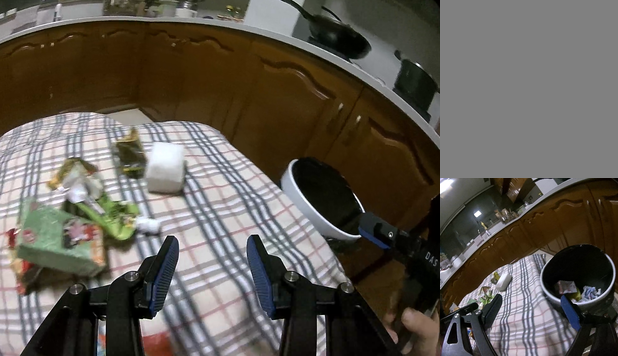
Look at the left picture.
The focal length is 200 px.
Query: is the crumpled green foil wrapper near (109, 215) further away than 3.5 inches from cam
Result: Yes
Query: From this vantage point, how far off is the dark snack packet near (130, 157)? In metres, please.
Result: 0.251
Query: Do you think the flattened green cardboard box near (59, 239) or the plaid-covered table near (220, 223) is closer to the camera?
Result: flattened green cardboard box
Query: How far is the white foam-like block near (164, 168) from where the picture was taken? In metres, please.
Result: 0.245
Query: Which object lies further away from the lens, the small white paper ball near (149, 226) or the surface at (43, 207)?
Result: small white paper ball near (149, 226)
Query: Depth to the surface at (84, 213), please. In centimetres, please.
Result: 15.9
